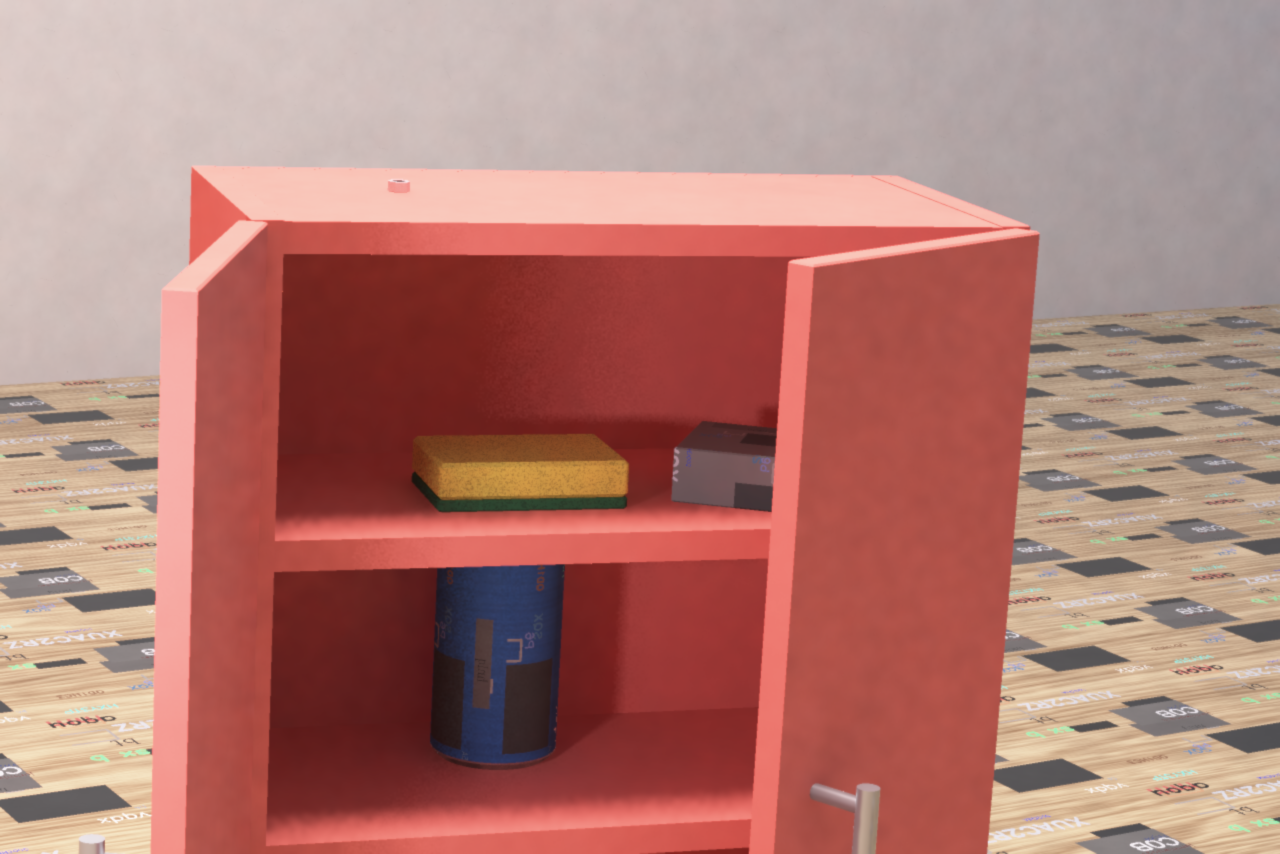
Question: Nearer to camera: the spot at (936, 101), or the nut @ (399, 186)? Return JSON.
Answer: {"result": "nut @ (399, 186)"}

Question: what is distance of the can @ (496, 664) to the camera
(in m) A rough figure will do. Return JSON.
Answer: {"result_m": 1.5}

Question: depth of the sponge @ (519, 472)
(in m) A rough figure will do. Return JSON.
Answer: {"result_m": 1.5}

Question: Pick the farther one: the spot at (227, 551) or the spot at (393, 751). Return JSON.
Answer: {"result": "spot at (393, 751)"}

Question: In this image, which is closer: the spot at (615, 760) or the spot at (301, 107)? Return JSON.
Answer: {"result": "spot at (615, 760)"}

Question: How far off is the spot at (609, 722) from whoever took this picture? (in m) A rough figure will do. Return JSON.
Answer: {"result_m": 1.6}

Question: What's the camera depth reading for the spot at (618, 522)? (in m) A rough figure will do. Return JSON.
Answer: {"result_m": 1.4}

